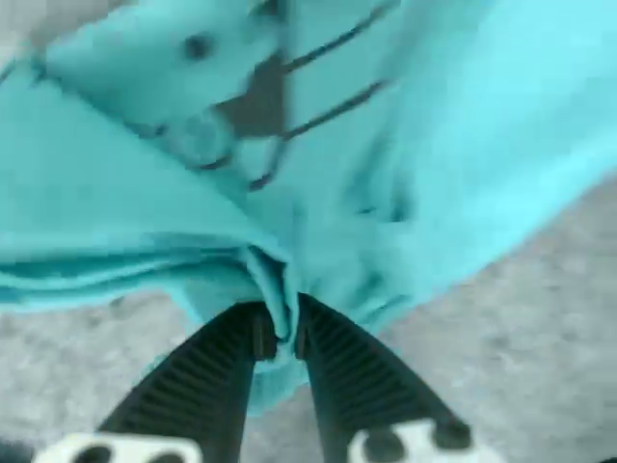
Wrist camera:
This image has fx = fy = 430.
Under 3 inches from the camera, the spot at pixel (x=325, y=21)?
no
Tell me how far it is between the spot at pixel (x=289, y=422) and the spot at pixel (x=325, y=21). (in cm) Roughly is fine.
Around 18 centimetres.
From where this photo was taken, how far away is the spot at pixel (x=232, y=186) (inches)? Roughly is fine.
That's 6 inches.
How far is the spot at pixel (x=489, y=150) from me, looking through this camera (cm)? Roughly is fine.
Roughly 15 centimetres.
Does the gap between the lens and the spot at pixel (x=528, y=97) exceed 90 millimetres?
yes
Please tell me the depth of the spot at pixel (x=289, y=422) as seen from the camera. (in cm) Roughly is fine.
About 21 centimetres.
